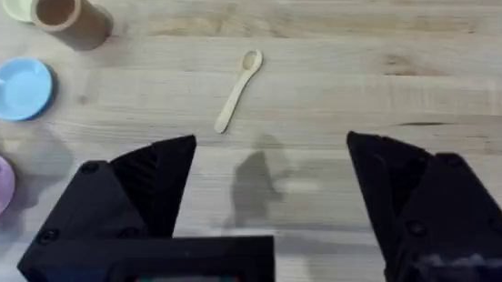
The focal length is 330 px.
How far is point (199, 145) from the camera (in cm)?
38.7
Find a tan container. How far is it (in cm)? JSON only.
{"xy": [65, 14], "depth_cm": 38.9}
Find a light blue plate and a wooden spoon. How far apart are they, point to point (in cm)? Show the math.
Light blue plate: at (19, 88), depth ≈ 40.6 cm
Wooden spoon: at (238, 91), depth ≈ 39.4 cm
Offset across the image ≈ 26.9 cm
Depth offset = 40.6 − 39.4 = 1.2 cm
Distance = √(offset across the image² + depth offset²) = √(26.9² + 1.2²) = 26.9 cm
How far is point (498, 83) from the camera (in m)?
0.388
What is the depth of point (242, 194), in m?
0.374
